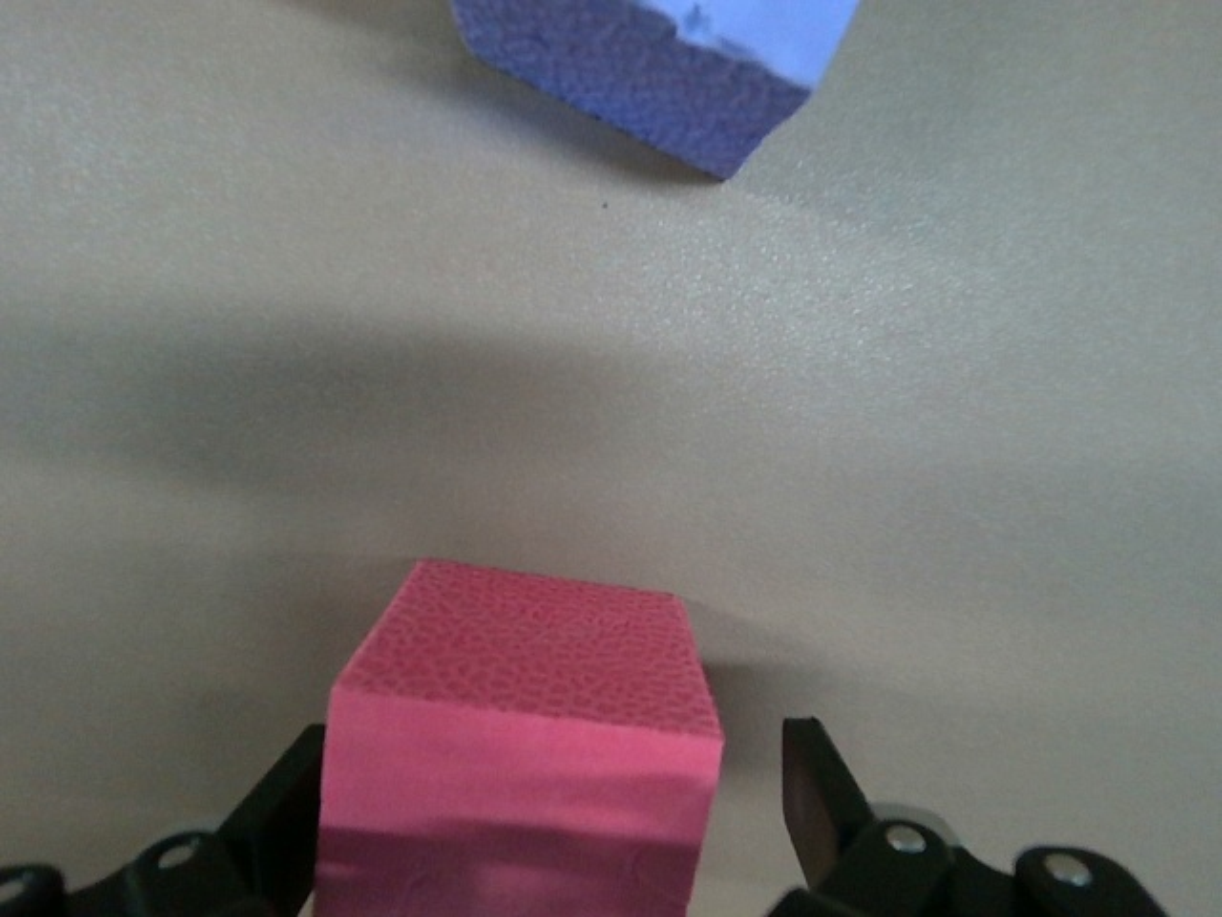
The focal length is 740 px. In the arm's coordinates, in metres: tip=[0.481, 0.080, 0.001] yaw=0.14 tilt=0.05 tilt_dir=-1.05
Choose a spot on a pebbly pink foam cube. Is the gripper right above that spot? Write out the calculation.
Pebbly pink foam cube: pixel (524, 755)
Where the gripper would land: (566, 730)
Offset right in the image ≈ -0.003 m
Offset up in the image ≈ 0.026 m (measured in the arm's xy plane; from this camera angle, the point appears below the landing spot)
Image right, in the arm's axes = (cos(yaw), sin(yaw)) = (cos(0.14), sin(0.14)) = (0.990, 0.140)
Image up, in the arm's axes = (-sin(yaw), cos(yaw)) = (-0.140, 0.990)
Move = offset right × image right + offset up × image up = -0.003 × (0.990, 0.140) + 0.026 × (-0.140, 0.990) = (-0.007, 0.025) m
New position = tip + move = (0.481, 0.080) + (-0.007, 0.025) = (0.474, 0.105) m
Distance to move = √((-0.007)² + 0.025²) = 0.026 m
Lined up (within 0.02 m)? 0.026 ≥ 0.02, so no
